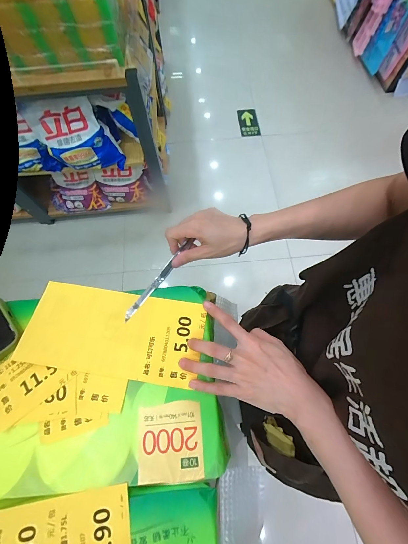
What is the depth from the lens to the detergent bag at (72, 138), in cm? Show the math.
Edge pixels: (20, 104), (123, 169)
Actual size across the view ~ 52.4 cm
Apparent size = sqrt((123 - 20)**2 + (169 - 104)**2) = 122 px
Focal length ~ 240 px
Depth = focal length * actual size / apparent size = 240 * 52.4 / 122 = 103.1 cm
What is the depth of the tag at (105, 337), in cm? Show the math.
Edge pixels: (25, 327), (199, 355)
Actual size across the view ~ 22.6 cm
Apparent size = sqrt((199 - 25)**2 + (355 - 327)**2) = 176 px
Depth = focal length * actual size / apparent size = 240 * 22.6 / 176 = 30.8 cm
